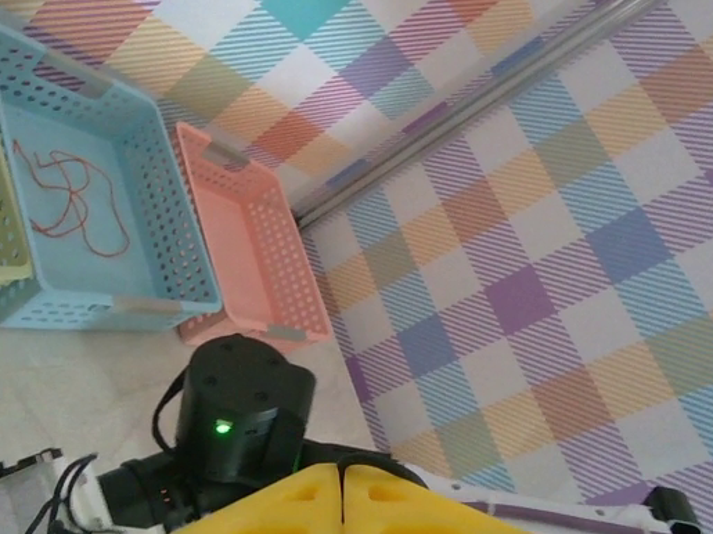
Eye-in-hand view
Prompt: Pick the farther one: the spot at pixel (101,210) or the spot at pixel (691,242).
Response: The spot at pixel (691,242)

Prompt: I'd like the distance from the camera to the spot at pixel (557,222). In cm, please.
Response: 86.9 centimetres

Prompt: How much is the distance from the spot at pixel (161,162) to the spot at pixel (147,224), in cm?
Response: 7.6 centimetres

